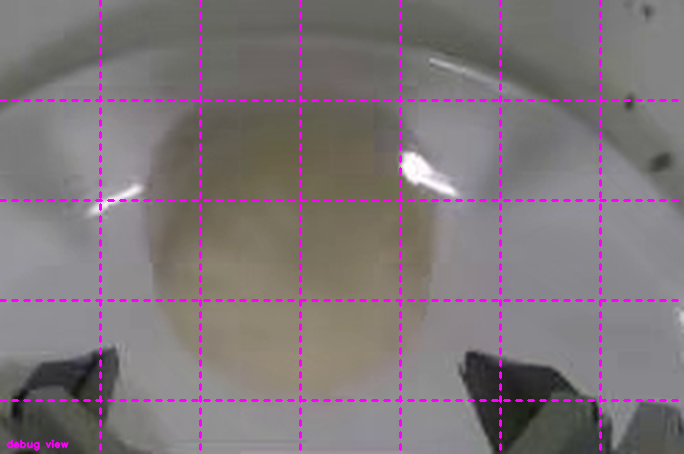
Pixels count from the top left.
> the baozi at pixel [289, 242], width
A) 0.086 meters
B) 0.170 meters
A
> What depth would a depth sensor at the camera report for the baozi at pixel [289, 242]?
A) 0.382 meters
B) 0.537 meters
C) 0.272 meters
C
